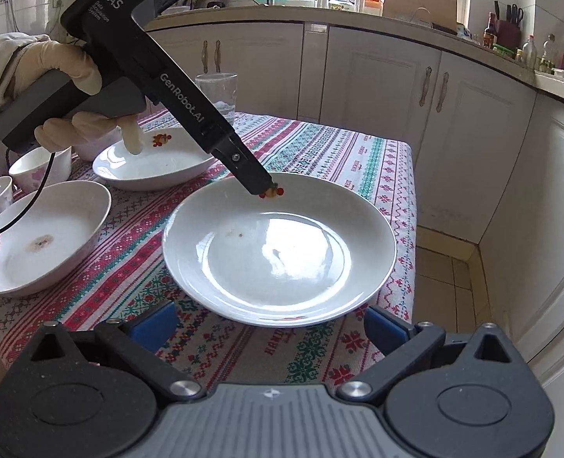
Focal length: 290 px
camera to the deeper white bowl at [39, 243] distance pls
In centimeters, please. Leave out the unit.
22.8
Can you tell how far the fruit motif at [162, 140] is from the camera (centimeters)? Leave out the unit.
41.3
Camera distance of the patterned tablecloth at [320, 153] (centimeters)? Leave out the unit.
42.9
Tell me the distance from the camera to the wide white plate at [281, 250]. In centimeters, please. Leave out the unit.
24.2
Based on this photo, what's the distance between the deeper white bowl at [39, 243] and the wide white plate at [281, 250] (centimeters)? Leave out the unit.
25.5
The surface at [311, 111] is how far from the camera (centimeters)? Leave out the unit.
100.6
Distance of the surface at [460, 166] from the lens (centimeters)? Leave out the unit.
89.0
